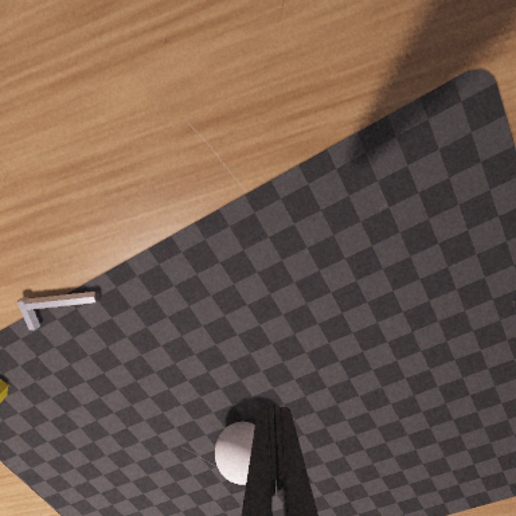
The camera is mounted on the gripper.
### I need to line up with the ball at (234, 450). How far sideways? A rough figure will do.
left 20 mm

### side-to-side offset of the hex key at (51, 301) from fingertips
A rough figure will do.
left 140 mm

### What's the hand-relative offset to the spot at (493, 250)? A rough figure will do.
right 135 mm / up 18 mm / forward 104 mm

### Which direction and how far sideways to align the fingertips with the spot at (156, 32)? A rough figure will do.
left 58 mm

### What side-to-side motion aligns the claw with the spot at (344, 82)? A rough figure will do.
right 37 mm

